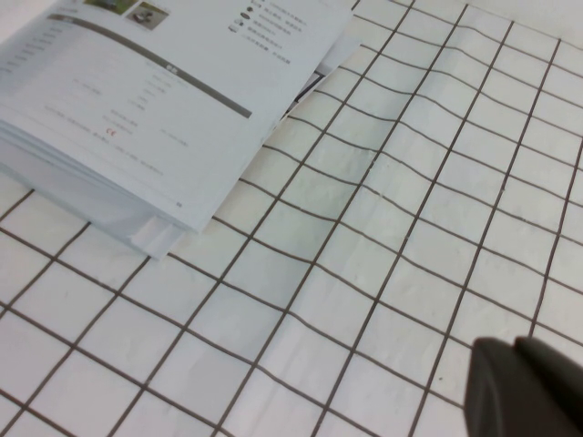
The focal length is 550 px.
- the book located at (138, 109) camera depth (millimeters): 410
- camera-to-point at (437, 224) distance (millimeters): 421
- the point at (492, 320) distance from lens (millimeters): 384
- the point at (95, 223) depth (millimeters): 372
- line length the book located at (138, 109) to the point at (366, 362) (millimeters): 244
